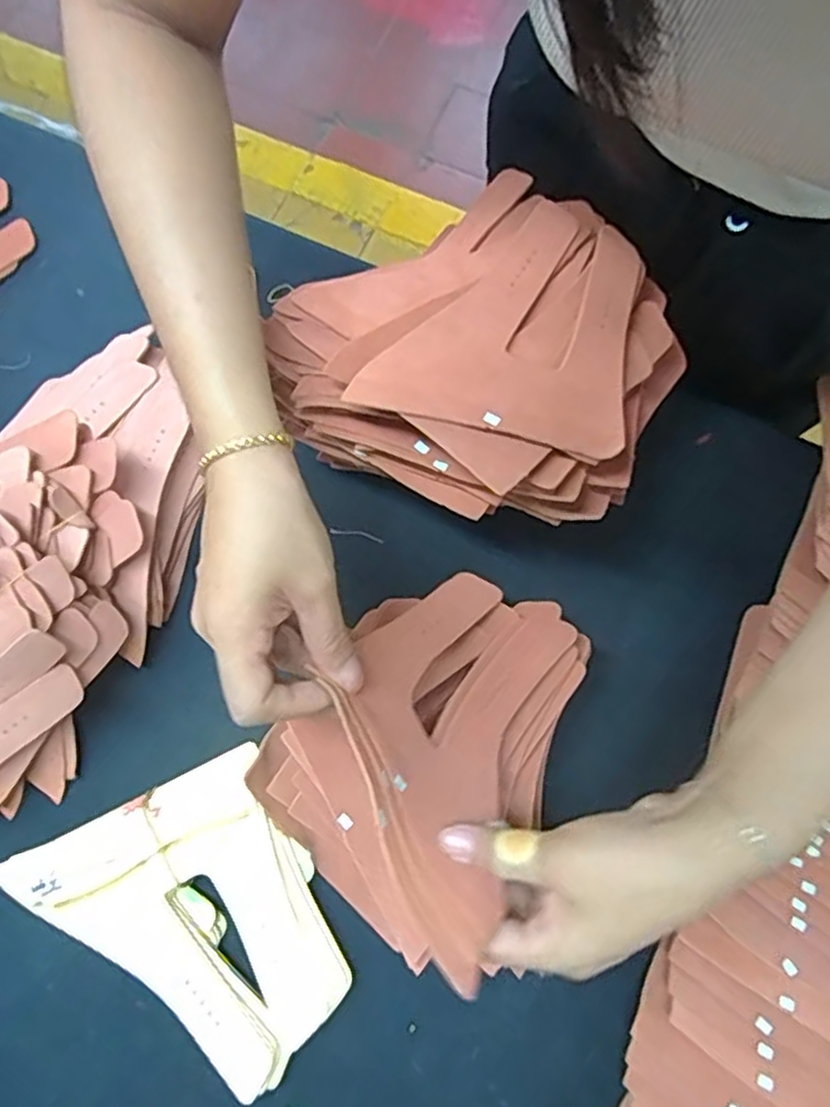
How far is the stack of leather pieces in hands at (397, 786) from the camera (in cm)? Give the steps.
Opposite edges: (552, 601), (419, 974)
Actual size ≈ 21.5 cm
Apparent size = √((552 − 419)² + (974 − 601)²) = 396 px
Focal length ≈ 710 px
Distance = focal length × actual size / apparent size = 710 × 21.5 / 396 = 38.5 cm
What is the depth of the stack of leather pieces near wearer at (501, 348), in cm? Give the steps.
Opposite edges: (265, 345), (680, 345)
Actual size ≈ 23.9 cm
Apparent size = 680 − 265 = 415 px
Distance = focal length × actual size / apparent size = 710 × 23.9 / 415 = 40.9 cm
